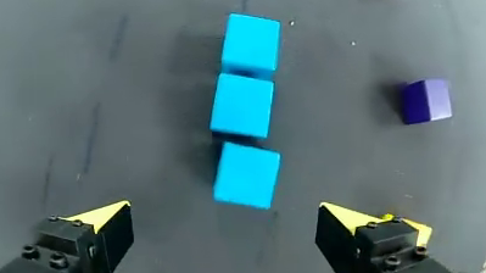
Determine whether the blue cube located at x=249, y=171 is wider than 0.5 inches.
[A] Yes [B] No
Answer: A
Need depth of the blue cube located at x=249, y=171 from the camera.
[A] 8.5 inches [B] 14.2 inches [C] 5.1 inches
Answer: C
